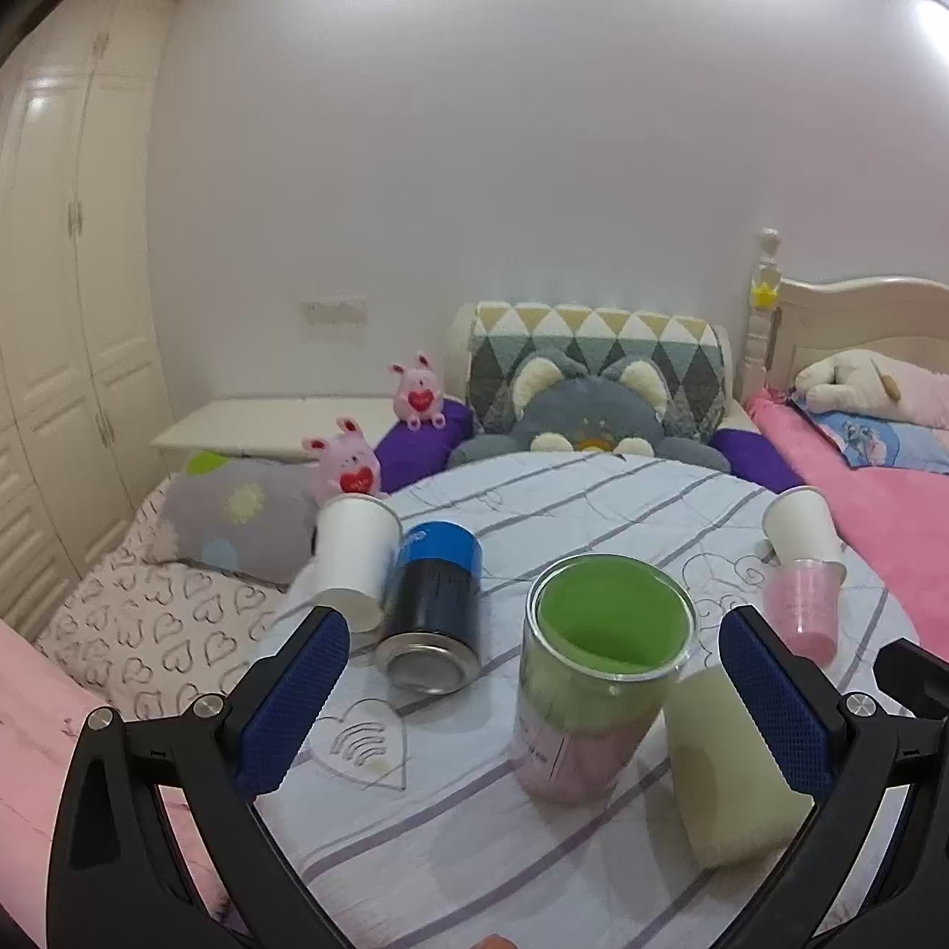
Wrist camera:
Query: If the robot finishes with the white paper cup at (798, 522) and moves on to the blue-and-black can at (429, 650), is its sideways motion in the image to the left or right?
Result: left
Query: Suppose a lens blur is added that grows stronger with distance from the camera. Which of the blue-and-black can at (429, 650) or the white paper cup at (798, 522) would be less blurred?
Result: the blue-and-black can
Query: Does a push to the right in the image carry the blue-and-black can at (429, 650) away from or toward the white paper cup at (798, 522)?
Result: toward
